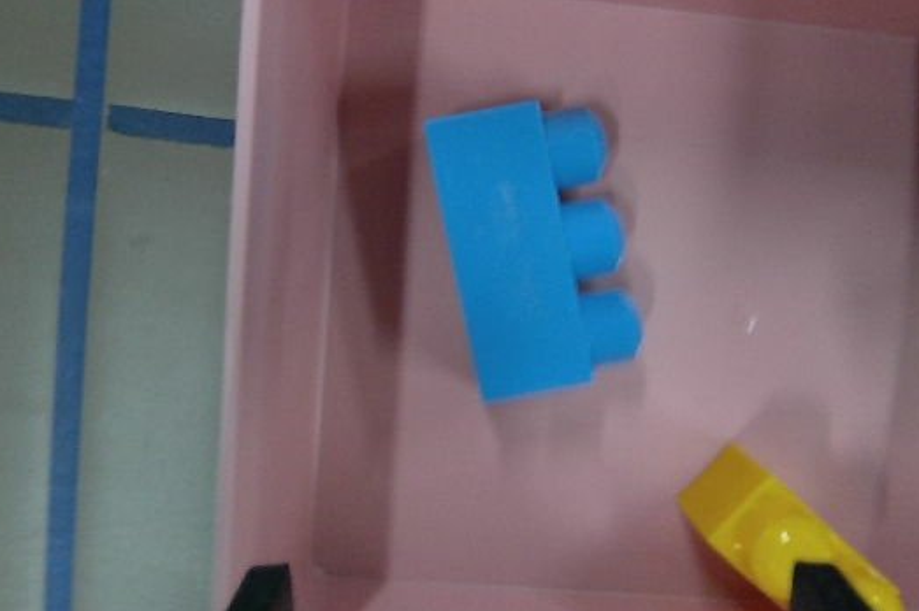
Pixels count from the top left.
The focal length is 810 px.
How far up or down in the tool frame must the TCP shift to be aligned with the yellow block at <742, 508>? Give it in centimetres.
Down by 3.0 centimetres.

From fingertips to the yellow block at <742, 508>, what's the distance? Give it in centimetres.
Roughly 13.5 centimetres.

